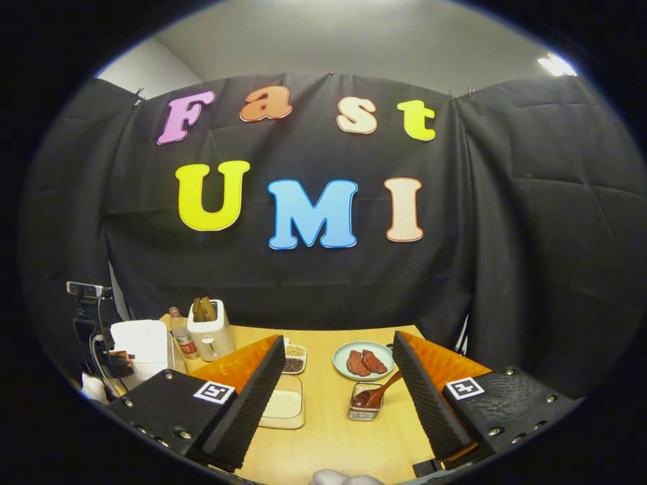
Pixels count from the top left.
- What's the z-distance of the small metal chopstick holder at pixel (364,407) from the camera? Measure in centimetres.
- 33.9cm
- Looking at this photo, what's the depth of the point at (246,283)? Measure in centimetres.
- 82.3cm
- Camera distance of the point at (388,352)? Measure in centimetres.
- 59.4cm
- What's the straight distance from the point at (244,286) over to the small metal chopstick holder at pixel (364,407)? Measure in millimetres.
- 667mm
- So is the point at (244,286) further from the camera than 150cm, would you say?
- No
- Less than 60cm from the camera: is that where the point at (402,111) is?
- No
